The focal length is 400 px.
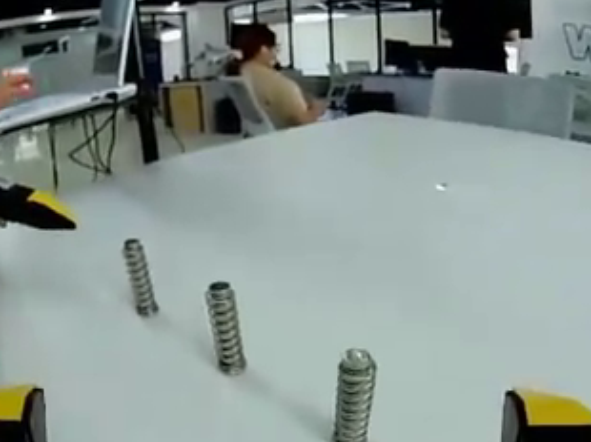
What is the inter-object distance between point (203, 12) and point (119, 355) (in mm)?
6355

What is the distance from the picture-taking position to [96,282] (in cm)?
32.4

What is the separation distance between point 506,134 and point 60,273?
1026 millimetres

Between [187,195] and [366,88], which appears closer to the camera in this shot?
[187,195]

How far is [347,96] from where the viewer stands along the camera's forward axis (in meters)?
5.20

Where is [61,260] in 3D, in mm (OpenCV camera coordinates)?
(-240, 41, 367)

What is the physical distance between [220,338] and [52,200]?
0.636 ft

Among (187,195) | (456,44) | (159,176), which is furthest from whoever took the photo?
(456,44)

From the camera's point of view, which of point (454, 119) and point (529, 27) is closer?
point (454, 119)

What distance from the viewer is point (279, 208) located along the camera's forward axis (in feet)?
1.58

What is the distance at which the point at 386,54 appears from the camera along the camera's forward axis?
535.0 cm

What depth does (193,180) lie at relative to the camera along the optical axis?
2.024ft

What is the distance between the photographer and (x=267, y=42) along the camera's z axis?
203.4 centimetres

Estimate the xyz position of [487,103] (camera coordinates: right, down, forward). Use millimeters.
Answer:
(569, -341, 1061)

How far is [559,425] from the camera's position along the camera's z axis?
73 mm

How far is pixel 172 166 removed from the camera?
0.70 metres

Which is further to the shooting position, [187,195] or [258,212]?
[187,195]

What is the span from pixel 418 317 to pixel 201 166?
1.714ft

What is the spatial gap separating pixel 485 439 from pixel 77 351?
255 mm

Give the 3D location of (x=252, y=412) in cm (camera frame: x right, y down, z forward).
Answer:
(-2.1, 10.2, 19.6)

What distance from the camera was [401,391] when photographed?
0.675 ft

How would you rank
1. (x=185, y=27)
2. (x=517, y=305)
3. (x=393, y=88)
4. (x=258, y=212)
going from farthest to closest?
(x=185, y=27)
(x=393, y=88)
(x=258, y=212)
(x=517, y=305)

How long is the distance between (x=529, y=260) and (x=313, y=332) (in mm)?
223
